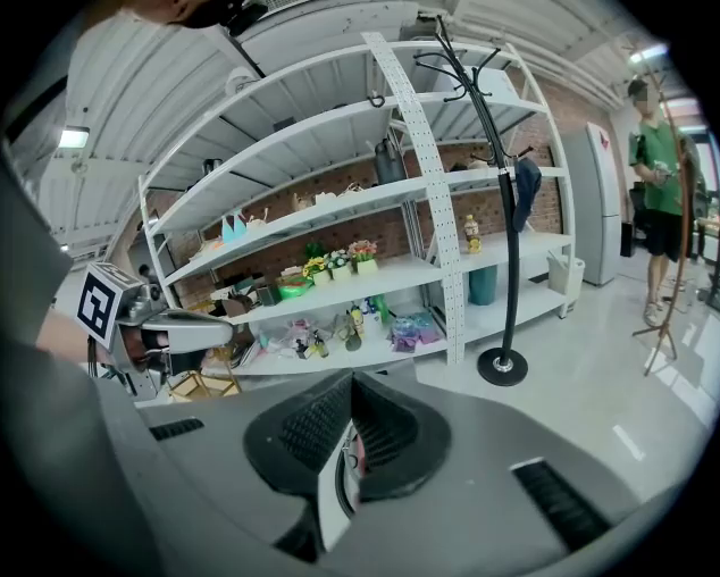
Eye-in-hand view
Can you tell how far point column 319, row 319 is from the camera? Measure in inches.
62.5 inches
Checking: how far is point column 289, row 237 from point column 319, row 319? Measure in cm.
78.8 centimetres
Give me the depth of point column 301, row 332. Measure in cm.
132.9 centimetres
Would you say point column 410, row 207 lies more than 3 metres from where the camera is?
no
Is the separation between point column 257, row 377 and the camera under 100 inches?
yes
